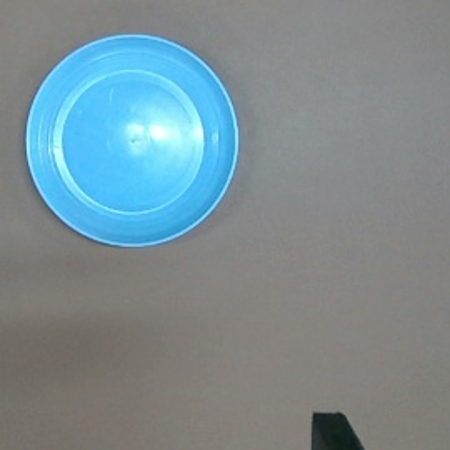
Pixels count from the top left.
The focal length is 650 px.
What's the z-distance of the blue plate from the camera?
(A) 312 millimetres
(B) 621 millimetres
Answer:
B
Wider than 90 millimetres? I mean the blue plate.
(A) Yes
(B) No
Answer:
A
